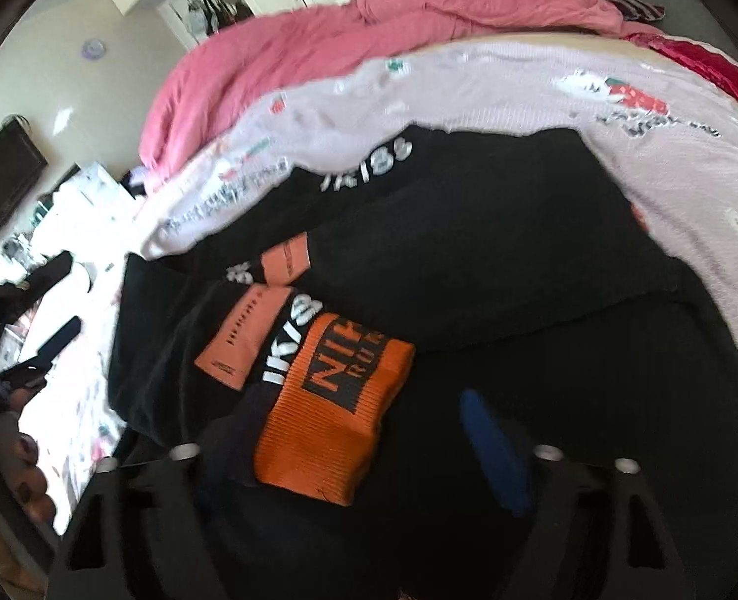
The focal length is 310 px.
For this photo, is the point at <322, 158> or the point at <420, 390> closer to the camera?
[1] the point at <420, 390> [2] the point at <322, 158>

1

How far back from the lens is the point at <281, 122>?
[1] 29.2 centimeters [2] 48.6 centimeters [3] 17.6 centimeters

2

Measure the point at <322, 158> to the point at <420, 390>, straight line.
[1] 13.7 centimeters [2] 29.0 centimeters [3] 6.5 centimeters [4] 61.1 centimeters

2

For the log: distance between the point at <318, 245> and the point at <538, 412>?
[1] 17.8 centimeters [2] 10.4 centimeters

1

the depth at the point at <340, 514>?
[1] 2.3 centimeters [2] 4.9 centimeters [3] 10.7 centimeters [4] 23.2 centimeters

3

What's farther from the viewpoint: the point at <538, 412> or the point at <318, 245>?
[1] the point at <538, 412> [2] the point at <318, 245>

2

